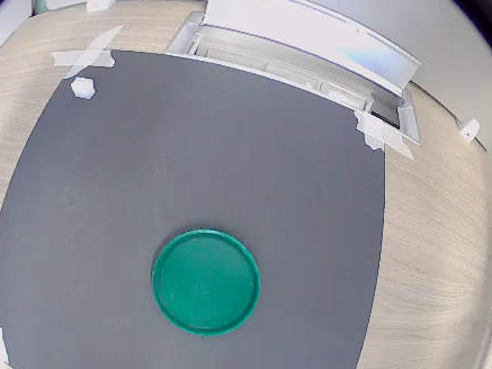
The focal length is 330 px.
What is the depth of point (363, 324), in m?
0.266
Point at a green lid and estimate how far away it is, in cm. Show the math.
Pixel: (207, 280)
Opposite edges: (153, 282), (259, 282)
Span in pixels = 259 - 153 = 106 px
Actual span ≈ 8.6 cm
Depth = focal length · actual span / span in pixels = 330 · 8.6 / 106 = 26.8 cm
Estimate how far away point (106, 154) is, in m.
0.273
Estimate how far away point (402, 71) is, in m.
0.338
